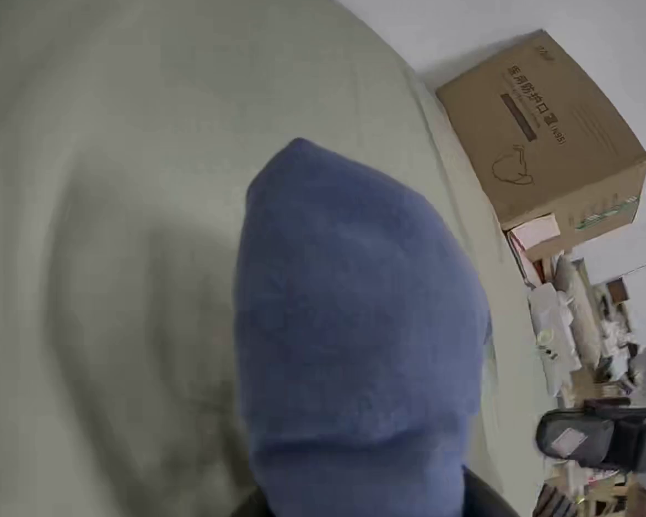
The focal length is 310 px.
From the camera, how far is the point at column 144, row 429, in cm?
9.1
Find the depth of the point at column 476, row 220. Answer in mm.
550
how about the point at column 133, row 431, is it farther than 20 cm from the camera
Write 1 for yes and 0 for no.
0
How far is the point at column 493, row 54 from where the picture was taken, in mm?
872
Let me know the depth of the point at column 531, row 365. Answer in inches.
18.8
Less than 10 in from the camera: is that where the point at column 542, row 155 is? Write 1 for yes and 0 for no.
0
